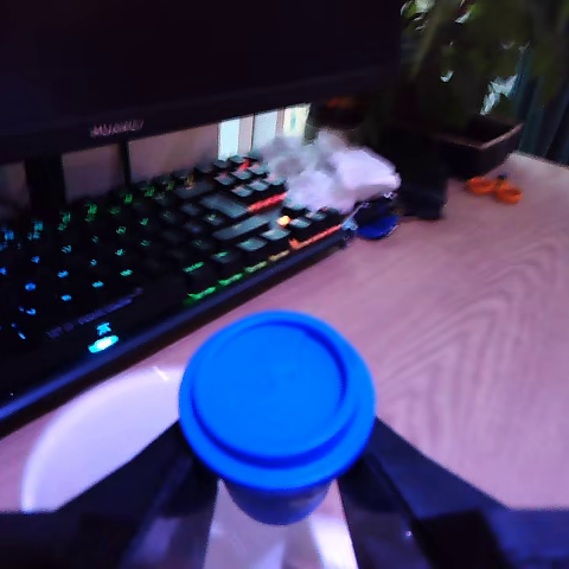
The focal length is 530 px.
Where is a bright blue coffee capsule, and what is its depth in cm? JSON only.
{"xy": [276, 403], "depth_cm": 9.5}
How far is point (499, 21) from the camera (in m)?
0.52
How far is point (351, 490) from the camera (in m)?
0.10
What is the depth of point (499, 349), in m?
0.34
